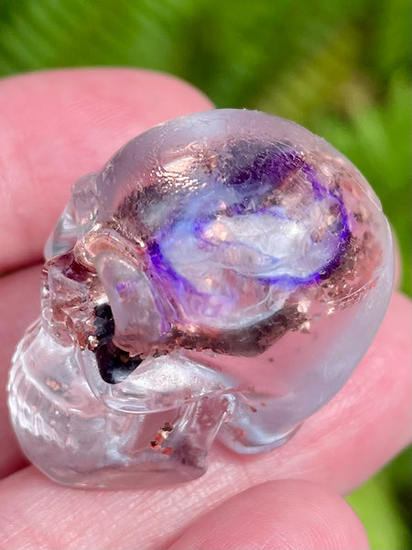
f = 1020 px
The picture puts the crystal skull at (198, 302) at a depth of 81 millimetres.
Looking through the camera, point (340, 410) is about 108 millimetres away.
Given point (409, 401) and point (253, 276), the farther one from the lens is point (409, 401).
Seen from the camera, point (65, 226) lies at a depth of 95 millimetres.
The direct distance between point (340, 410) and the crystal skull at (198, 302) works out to 34 millimetres.
